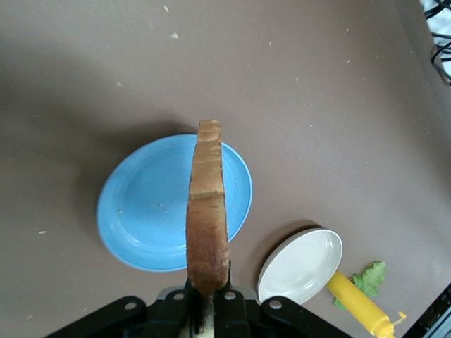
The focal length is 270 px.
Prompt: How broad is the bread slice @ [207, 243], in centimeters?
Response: 1.6 centimeters

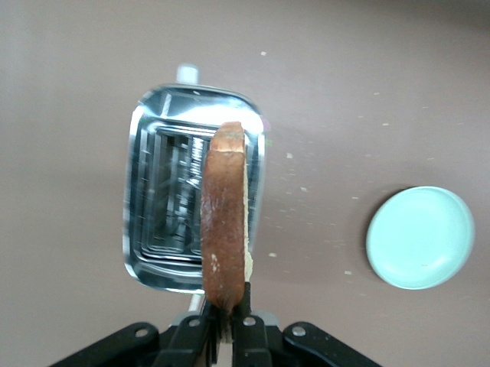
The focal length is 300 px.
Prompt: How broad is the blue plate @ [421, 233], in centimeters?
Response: 20.3 centimeters

